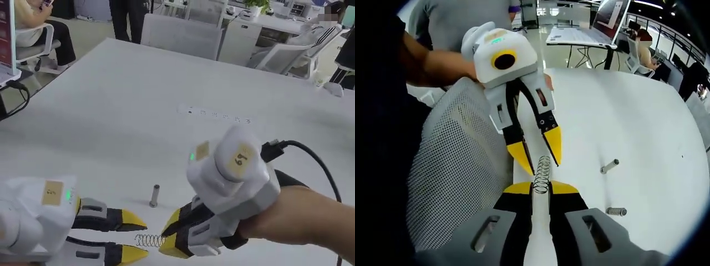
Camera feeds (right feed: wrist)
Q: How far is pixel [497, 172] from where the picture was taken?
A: 0.224 metres from the camera.
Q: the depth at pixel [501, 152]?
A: Close to 0.246 metres.
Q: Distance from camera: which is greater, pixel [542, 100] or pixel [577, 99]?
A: pixel [577, 99]
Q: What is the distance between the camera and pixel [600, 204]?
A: 0.172 metres or so.
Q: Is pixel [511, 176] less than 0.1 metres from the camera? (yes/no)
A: No.
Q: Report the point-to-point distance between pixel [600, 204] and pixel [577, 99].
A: 0.288 metres
